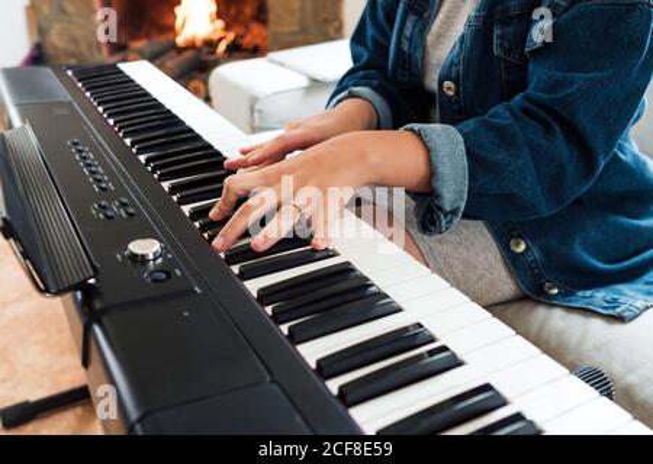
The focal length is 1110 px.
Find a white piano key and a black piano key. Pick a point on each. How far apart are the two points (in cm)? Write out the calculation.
White piano key: pixel (452, 341), depth ≈ 80.7 cm
Black piano key: pixel (449, 412), depth ≈ 74.1 cm
Difference across the image ≈ 4.2 cm
Depth difference = 80.7 - 74.1 = 6.6 cm
Total distance = sqrt(difference across the image^2 + depth difference^2) = sqrt(4.2^2 + 6.6^2) = 7.8 cm
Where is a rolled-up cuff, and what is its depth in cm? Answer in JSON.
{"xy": [441, 179], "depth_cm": 93.2}
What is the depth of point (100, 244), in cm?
89.5
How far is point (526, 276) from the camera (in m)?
1.089
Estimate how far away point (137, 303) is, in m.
0.818
